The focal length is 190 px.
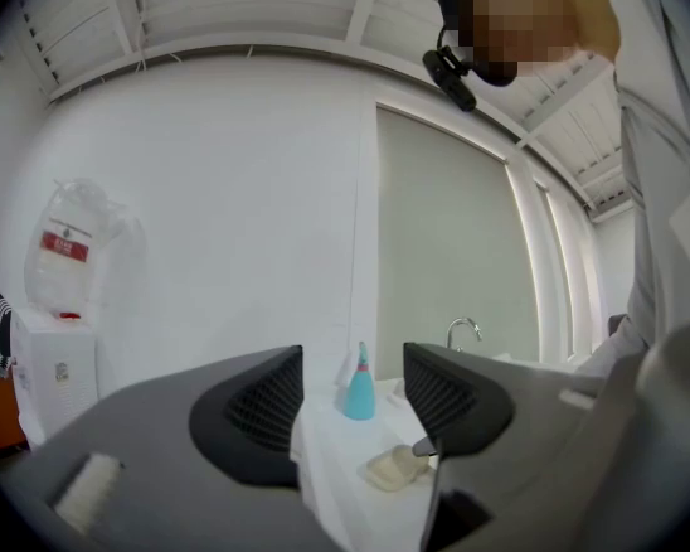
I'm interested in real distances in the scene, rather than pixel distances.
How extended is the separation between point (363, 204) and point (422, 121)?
3.917 ft

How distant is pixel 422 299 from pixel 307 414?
68.4 cm

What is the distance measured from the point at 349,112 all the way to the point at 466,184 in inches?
38.07

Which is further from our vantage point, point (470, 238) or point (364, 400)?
point (470, 238)

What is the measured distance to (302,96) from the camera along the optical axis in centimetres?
78.5

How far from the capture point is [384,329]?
0.804 metres

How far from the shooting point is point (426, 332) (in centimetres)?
85.0

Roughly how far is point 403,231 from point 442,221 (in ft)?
0.988

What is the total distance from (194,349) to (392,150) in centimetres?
138.8

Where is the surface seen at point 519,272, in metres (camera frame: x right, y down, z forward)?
(1.322, 0.008, 1.130)

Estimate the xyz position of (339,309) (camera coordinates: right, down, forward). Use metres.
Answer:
(-0.019, 0.112, 0.630)

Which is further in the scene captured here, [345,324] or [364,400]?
[345,324]

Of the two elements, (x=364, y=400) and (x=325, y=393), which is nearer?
(x=364, y=400)

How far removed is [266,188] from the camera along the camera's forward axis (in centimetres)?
64.7

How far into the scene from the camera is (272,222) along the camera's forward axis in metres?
0.631

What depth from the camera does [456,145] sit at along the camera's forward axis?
1.238 metres

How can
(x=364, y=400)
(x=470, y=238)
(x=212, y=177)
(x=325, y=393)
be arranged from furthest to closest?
(x=470, y=238)
(x=212, y=177)
(x=325, y=393)
(x=364, y=400)

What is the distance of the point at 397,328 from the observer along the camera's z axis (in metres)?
0.818

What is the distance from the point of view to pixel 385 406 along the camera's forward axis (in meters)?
0.519

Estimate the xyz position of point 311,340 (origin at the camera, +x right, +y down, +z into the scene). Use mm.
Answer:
(-106, 208, 593)

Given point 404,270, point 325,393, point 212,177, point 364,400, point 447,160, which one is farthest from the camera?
point 447,160

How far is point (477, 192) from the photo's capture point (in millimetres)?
1168

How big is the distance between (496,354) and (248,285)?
1.364 m
